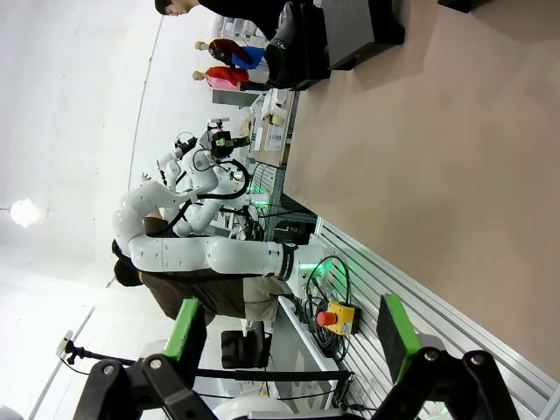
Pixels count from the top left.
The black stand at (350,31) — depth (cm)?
54.0 centimetres
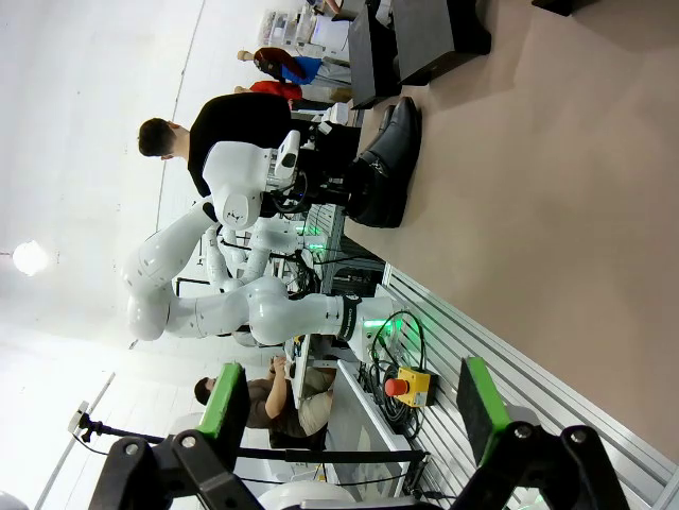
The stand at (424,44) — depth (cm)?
54.5 centimetres
